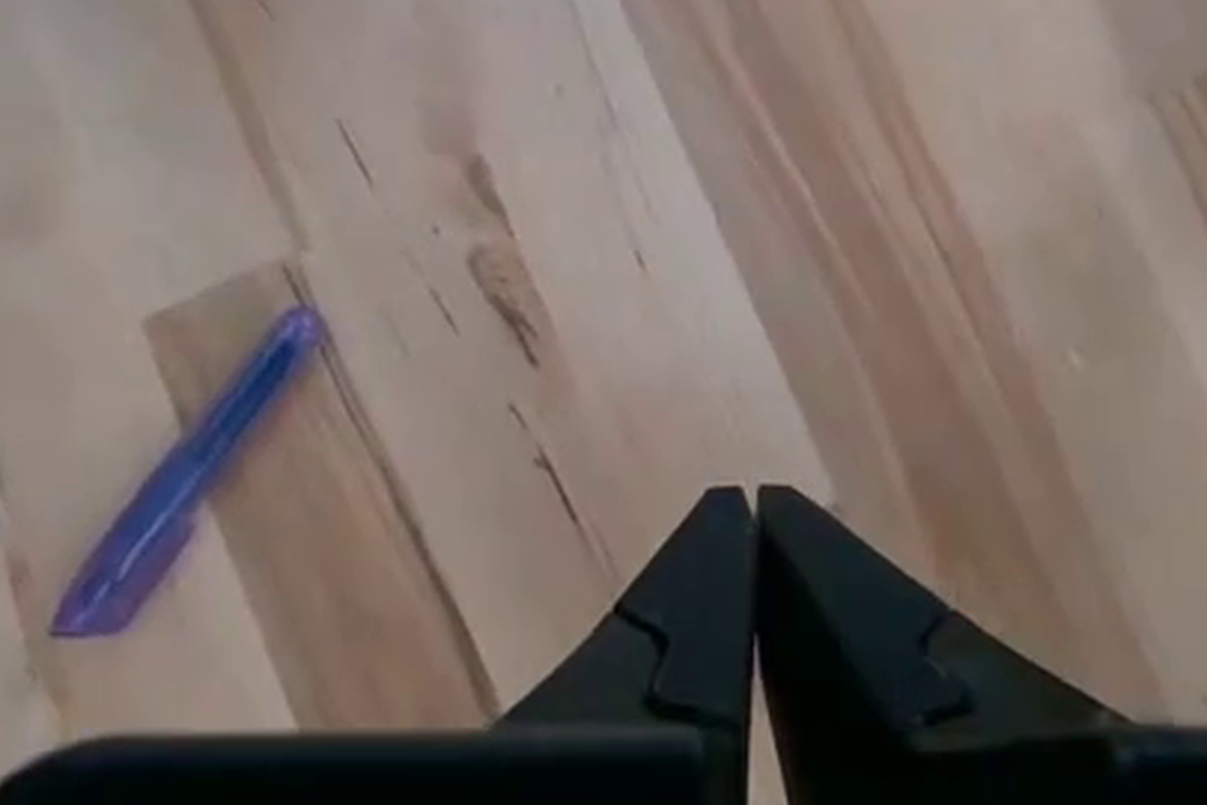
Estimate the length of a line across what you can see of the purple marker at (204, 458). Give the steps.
Physical size ≈ 8.7 cm
Opposite edges: (75, 636), (311, 311)
Size in the image = sqrt((311 - 75)^2 + (636 - 311)^2) = 402 px
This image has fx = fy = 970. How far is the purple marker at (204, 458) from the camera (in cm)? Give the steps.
Distance from the camera = focal length * physical size / size in the image = 970 * 8.7 / 402 = 21.0 cm
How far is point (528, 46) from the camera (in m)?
0.23
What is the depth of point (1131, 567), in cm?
21.3
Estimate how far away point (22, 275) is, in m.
0.22
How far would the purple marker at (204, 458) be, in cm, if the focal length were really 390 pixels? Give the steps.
Distance from the camera = focal length * physical size / size in the image = 390 * 8.7 / 402 = 8.4 cm
